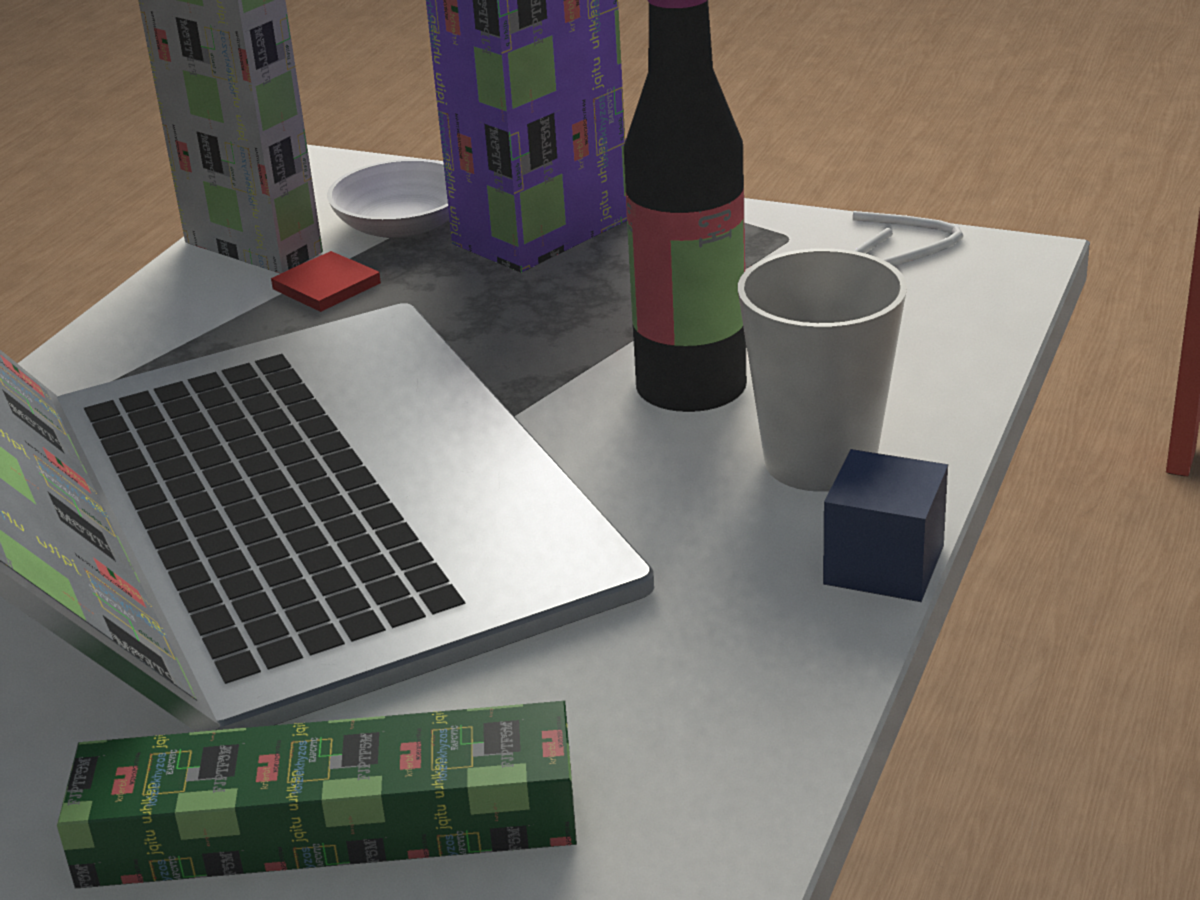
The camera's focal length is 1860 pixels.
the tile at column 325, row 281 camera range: 1113 mm
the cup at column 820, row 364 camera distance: 861 mm
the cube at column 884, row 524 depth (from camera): 816 mm
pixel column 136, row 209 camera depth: 3477 mm
